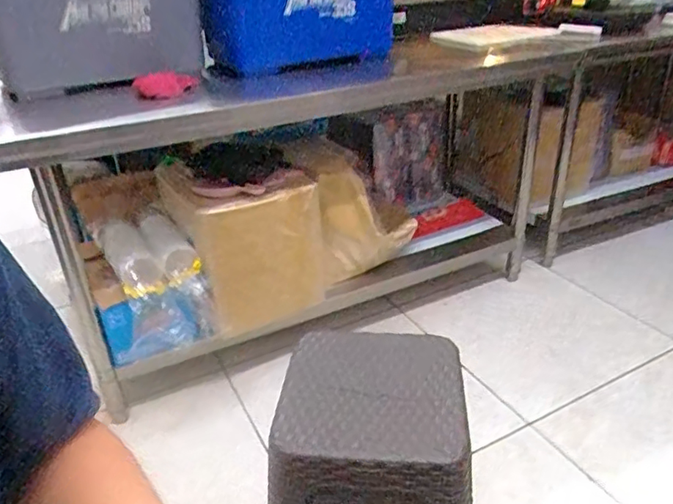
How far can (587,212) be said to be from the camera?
2.187 metres

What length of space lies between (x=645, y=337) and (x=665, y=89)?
875 mm

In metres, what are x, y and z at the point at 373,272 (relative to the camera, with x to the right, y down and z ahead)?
(0.119, 0.067, 1.793)

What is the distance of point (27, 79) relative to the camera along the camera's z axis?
4.223ft

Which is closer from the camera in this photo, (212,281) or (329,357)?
(329,357)

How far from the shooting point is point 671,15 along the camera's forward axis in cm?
153.2

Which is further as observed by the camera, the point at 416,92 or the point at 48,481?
the point at 416,92

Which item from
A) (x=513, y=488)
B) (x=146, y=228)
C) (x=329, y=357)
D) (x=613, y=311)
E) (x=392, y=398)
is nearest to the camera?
(x=392, y=398)

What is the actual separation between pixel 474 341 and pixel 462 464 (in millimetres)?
1023

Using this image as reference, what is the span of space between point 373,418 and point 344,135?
51.02 inches

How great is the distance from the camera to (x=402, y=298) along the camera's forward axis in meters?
1.901

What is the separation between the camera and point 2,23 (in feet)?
4.071

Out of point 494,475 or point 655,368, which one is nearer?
point 494,475

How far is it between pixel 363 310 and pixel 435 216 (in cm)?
42.4

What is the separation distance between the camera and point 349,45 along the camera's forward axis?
1.574 metres

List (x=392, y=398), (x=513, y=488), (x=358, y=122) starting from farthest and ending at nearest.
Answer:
1. (x=358, y=122)
2. (x=513, y=488)
3. (x=392, y=398)

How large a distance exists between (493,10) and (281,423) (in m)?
1.698

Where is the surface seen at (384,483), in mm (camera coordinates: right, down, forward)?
(63, 305, 731)

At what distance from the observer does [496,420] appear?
4.606 feet

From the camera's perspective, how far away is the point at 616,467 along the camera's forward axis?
126.9 centimetres

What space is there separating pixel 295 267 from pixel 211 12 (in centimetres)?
71.6

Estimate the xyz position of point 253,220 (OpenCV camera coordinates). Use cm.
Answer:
(-21.5, -8.1, 144.2)

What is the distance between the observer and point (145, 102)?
4.252ft
